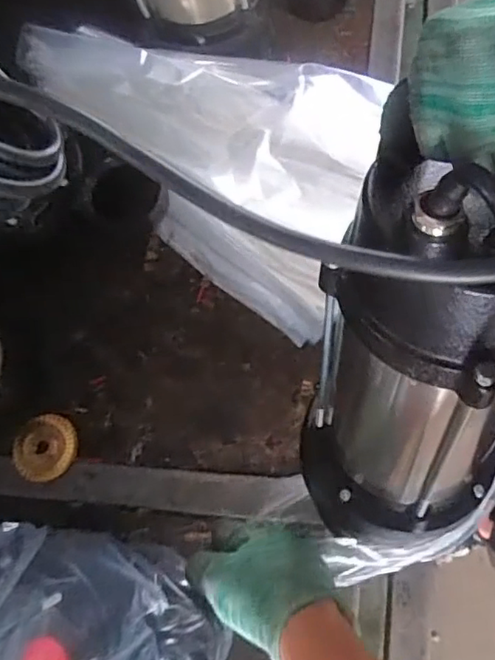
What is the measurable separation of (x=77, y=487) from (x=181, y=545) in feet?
0.364

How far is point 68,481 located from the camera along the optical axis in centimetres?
60.4

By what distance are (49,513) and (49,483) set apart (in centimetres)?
2.6

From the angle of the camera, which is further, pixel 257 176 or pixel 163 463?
pixel 163 463

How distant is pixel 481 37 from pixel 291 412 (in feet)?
1.452

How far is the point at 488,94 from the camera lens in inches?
6.97

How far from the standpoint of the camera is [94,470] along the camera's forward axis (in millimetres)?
603

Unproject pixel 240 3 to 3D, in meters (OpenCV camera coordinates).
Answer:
(-0.005, -0.318, 0.528)

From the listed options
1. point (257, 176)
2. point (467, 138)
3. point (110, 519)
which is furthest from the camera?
point (110, 519)

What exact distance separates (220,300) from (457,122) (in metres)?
0.417

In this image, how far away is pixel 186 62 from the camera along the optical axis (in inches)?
22.05

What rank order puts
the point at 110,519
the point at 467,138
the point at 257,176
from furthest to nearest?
the point at 110,519 > the point at 257,176 > the point at 467,138

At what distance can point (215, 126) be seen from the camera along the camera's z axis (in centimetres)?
56.4

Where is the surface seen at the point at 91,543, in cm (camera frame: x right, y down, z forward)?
(-11.5, 16.0, 51.8)

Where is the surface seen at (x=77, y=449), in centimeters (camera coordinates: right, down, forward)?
(-15.1, 10.2, 60.8)

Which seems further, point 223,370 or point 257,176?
point 223,370

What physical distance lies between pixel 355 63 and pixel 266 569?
52.5cm

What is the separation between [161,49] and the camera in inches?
21.92

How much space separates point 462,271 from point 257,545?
0.326 meters

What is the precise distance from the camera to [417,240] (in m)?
0.222

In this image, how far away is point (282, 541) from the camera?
0.445 meters

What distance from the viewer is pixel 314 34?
630 millimetres

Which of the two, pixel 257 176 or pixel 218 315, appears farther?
pixel 218 315
